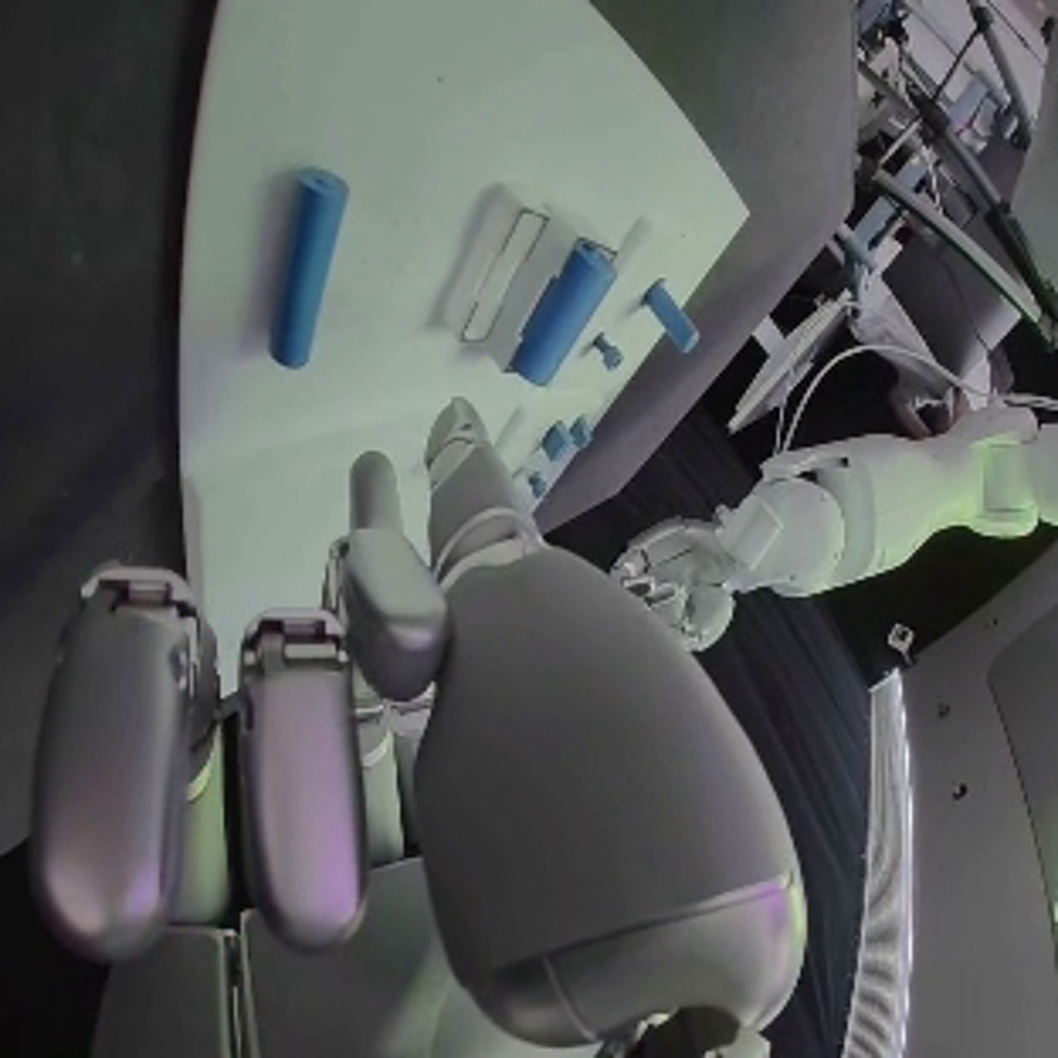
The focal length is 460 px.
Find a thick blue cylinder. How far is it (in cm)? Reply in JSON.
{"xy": [317, 211], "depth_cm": 9.9}
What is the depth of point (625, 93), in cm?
13.7
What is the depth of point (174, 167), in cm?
7.9
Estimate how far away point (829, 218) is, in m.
0.42
